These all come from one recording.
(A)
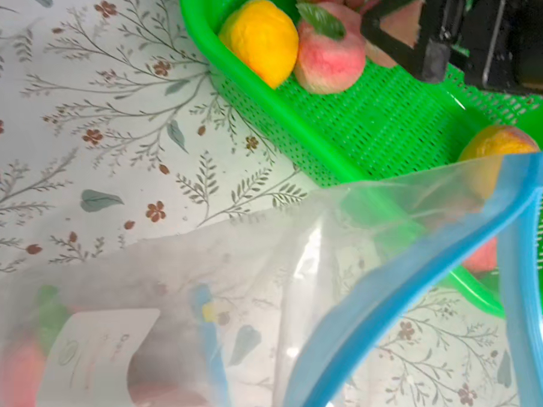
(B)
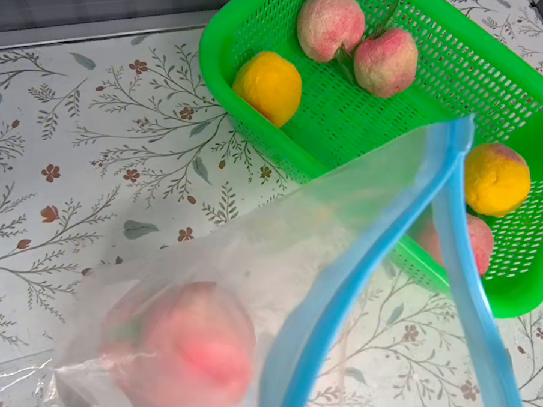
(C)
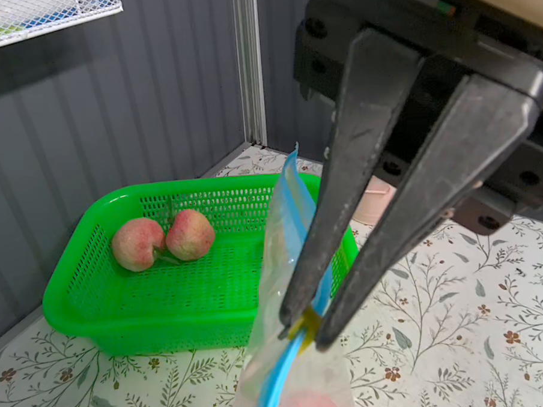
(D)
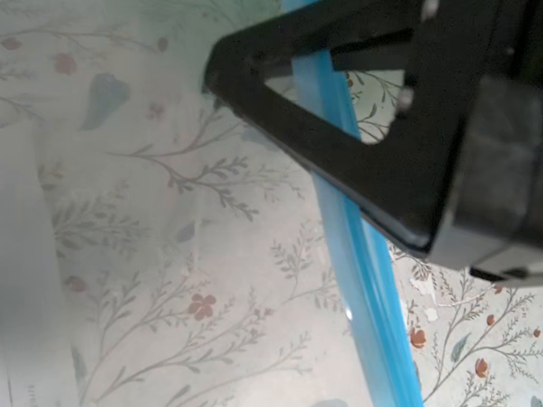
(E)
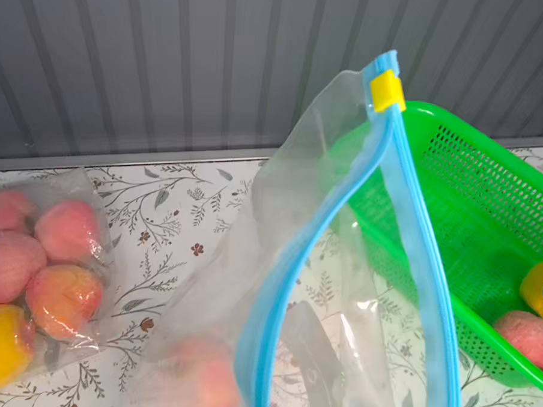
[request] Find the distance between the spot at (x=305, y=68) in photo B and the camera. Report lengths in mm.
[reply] 485 millimeters
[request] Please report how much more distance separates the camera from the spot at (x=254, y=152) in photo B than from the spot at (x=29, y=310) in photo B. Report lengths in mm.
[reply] 96 millimeters
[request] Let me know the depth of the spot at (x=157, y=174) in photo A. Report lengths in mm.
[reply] 347 millimeters
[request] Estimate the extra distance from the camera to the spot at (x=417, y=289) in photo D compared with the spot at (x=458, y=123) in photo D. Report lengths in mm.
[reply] 192 millimeters
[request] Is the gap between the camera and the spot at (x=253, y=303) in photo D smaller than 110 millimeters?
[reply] Nope
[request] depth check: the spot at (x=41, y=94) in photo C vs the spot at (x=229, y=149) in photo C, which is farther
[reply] The spot at (x=229, y=149) in photo C
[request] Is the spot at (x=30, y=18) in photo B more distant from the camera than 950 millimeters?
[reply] Nope
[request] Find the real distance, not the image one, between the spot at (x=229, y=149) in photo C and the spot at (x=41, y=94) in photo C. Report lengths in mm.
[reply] 445 millimeters
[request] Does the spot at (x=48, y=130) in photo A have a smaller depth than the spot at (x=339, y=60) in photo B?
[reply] Yep
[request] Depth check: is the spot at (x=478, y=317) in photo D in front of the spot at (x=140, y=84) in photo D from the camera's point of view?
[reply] Nope
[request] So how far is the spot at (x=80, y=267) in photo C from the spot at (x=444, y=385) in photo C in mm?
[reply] 464 millimeters
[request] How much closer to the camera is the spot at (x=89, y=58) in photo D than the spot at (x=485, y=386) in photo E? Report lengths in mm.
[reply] 261 millimeters
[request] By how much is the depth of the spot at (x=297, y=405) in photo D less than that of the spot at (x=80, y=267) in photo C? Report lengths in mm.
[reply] 299 millimeters
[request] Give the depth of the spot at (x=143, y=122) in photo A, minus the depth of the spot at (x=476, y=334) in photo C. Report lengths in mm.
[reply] -152 millimeters
